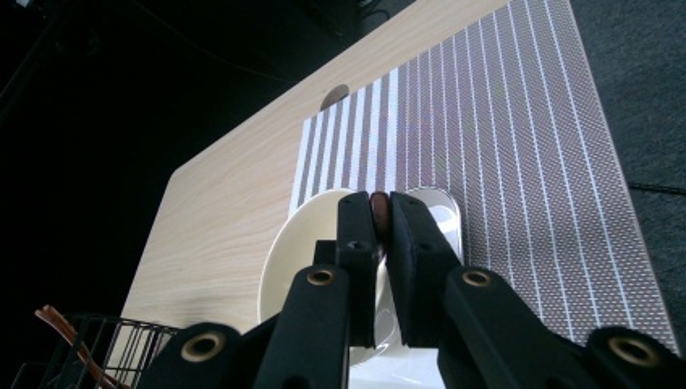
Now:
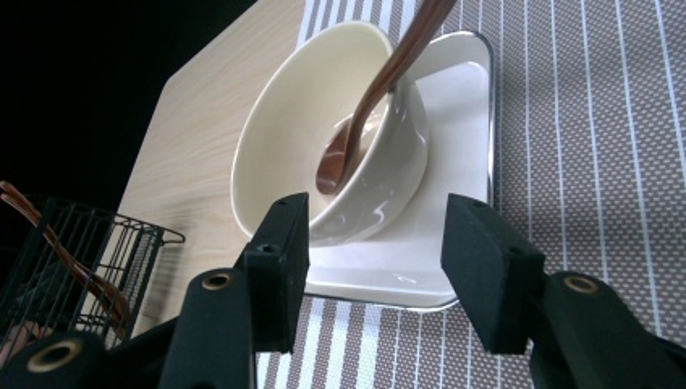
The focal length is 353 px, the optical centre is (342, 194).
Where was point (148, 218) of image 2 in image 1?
[160, 312]
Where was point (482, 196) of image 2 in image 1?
hidden
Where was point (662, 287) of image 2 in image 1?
out of view
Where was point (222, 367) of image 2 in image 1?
on the gripper
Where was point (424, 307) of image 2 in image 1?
out of view
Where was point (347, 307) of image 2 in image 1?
out of view
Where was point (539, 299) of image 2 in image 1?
on the gripper
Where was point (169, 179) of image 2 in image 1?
[180, 273]
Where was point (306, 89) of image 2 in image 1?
[316, 228]
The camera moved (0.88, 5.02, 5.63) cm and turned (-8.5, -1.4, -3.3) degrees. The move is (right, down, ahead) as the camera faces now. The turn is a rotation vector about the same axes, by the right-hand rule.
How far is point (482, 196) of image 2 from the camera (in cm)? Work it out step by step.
Same point in image 1: hidden, so can't triangulate
Depth ≈ 17.1 cm
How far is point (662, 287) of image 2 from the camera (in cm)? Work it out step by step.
Same point in image 1: out of view, so can't triangulate
Depth ≈ 11.8 cm
